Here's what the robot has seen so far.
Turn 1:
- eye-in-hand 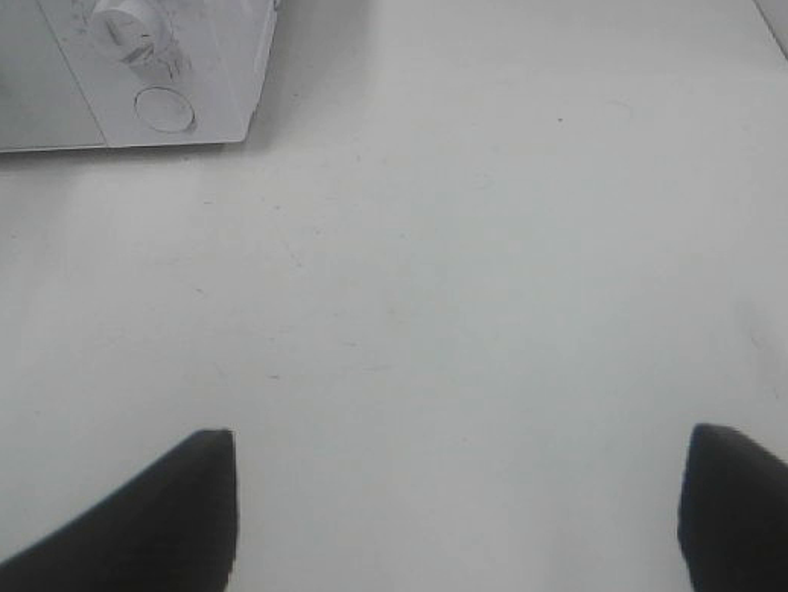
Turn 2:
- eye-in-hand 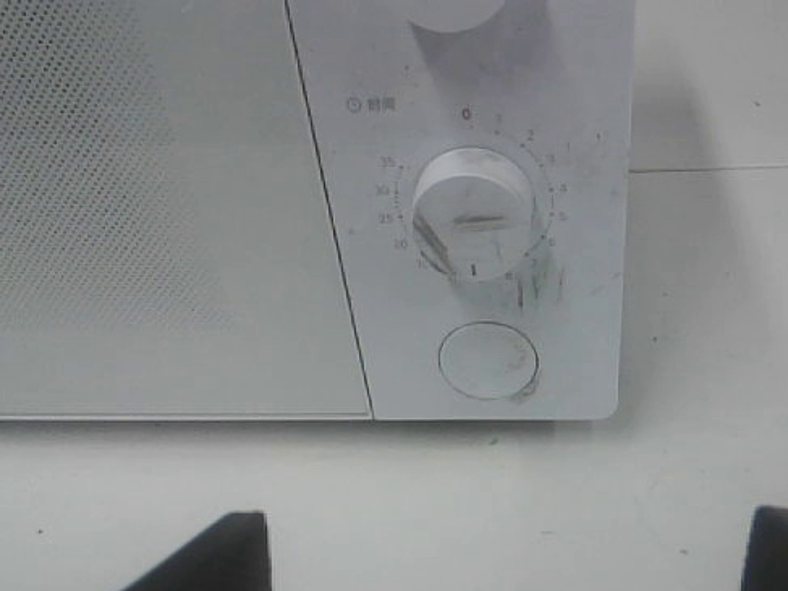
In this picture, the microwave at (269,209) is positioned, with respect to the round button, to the left.
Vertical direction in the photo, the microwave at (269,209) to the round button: down.
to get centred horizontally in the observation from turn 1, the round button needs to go right.
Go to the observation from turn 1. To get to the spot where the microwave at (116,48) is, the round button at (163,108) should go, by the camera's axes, 0.006m to the left, 0.022m up and 0.053m back.
